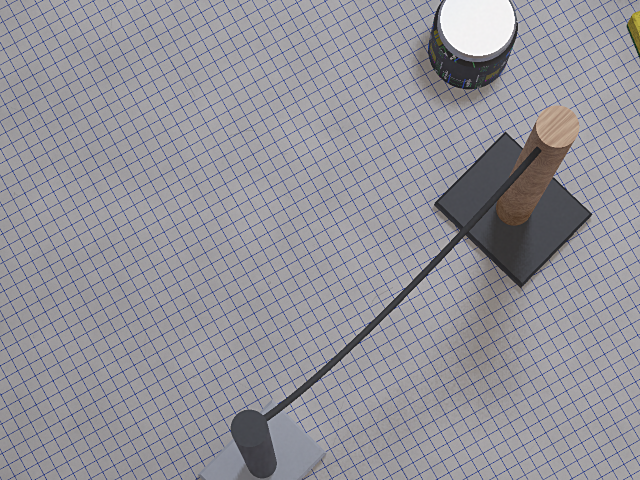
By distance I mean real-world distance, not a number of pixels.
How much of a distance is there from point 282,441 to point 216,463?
0.186ft

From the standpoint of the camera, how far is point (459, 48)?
170.4 centimetres

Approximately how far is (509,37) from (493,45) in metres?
0.015

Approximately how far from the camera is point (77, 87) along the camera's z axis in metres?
1.802

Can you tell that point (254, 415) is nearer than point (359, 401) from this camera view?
Yes

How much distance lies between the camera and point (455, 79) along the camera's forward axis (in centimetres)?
177.4

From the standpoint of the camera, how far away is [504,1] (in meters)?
1.710

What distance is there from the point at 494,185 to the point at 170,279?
282 millimetres

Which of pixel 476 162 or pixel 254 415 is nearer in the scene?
pixel 254 415

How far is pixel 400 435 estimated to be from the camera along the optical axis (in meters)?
1.755

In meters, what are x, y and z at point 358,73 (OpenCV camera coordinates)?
(0.033, -0.142, 1.805)

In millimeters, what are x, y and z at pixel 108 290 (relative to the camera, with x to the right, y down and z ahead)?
(-177, 42, 1774)

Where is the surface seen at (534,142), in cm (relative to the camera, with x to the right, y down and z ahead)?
(15.0, -6.8, 148.3)

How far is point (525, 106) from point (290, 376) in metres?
0.304

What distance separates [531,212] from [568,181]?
0.073 meters

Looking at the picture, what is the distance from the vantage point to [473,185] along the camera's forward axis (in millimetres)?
1775

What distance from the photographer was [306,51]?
1808mm

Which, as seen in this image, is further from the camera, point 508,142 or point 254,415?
point 508,142

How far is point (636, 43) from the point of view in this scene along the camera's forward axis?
5.902 ft

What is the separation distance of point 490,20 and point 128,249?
0.357 metres

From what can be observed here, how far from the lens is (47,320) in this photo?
5.804 feet
